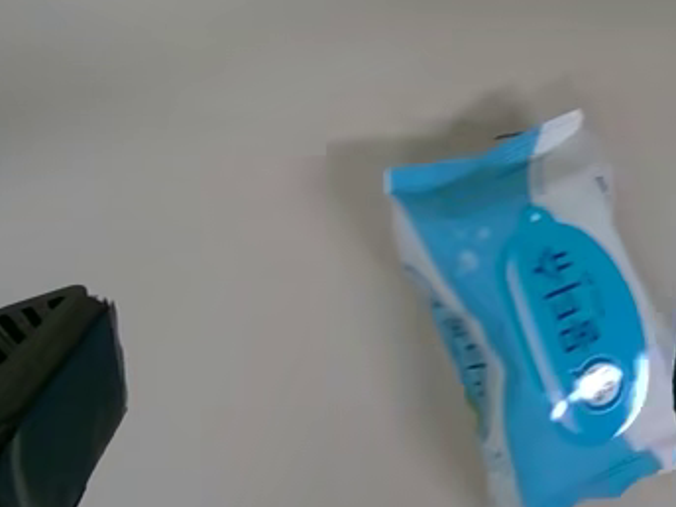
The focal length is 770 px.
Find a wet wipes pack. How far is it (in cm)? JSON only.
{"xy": [511, 248], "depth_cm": 26.0}
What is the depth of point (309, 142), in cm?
30.1
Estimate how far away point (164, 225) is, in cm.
28.5
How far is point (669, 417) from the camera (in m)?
0.278
